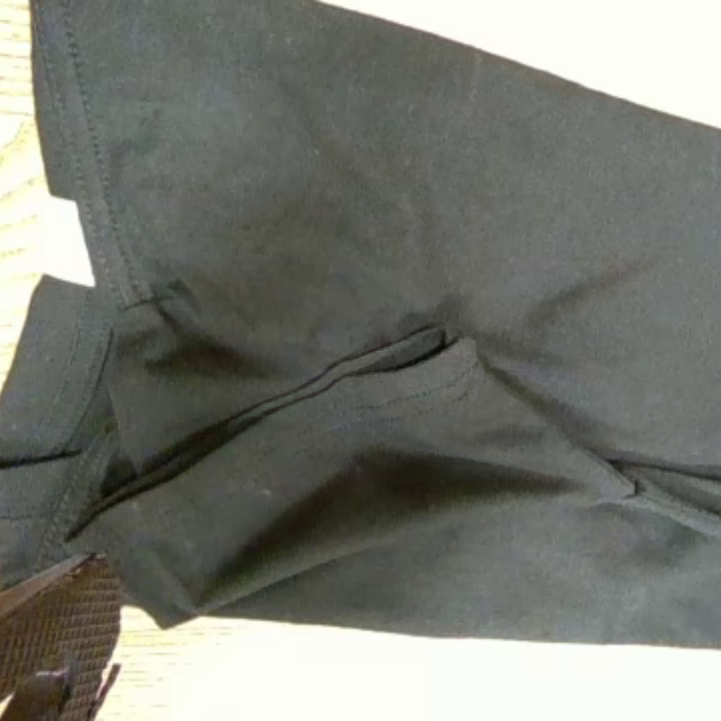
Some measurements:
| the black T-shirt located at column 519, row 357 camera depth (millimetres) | 246 |
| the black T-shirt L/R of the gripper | right |
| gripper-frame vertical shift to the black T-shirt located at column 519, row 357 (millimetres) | 35 down |
